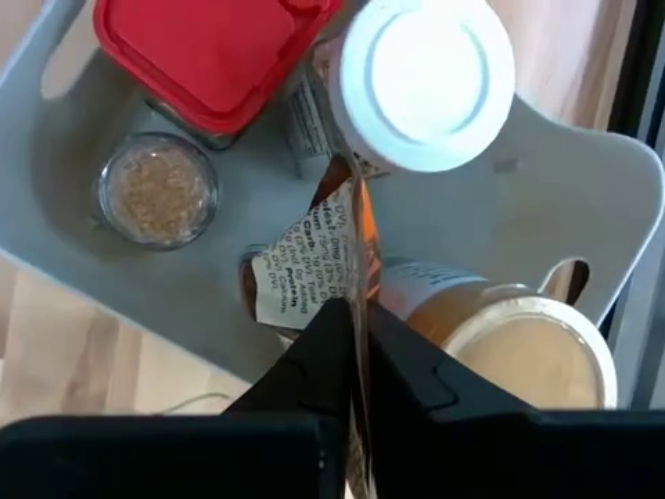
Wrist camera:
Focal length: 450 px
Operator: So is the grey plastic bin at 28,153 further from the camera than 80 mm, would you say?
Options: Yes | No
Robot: Yes
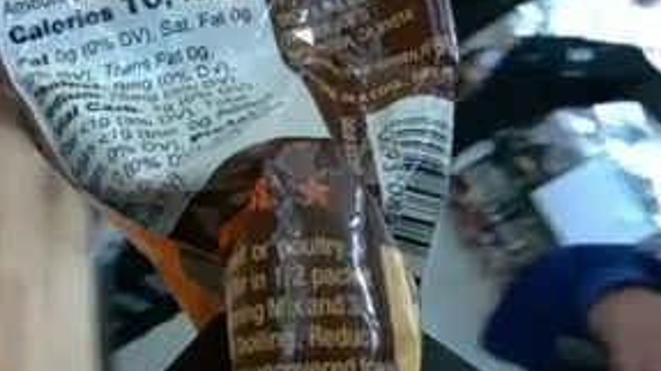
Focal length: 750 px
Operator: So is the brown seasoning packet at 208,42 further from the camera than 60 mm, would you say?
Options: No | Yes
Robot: Yes
